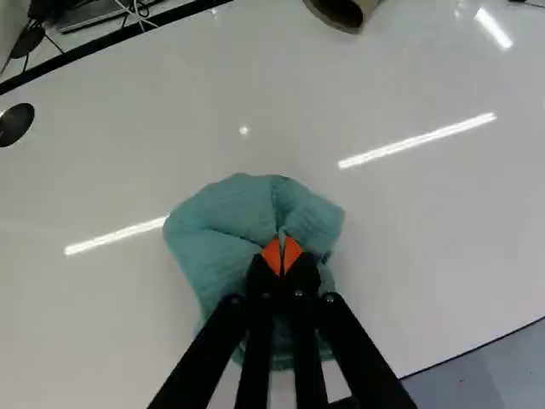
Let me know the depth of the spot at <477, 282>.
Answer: Somewhere near 19 cm.
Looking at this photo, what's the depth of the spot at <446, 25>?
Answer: Roughly 28 cm from the viewpoint.
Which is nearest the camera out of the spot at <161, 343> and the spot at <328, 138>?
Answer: The spot at <161, 343>, by the look of it.
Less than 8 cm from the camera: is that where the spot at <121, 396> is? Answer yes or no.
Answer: no
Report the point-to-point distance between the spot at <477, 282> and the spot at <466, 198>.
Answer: Looks like 9 cm.
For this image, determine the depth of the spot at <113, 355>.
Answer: It's 20 cm away.
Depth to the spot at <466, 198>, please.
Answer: That's 21 cm.
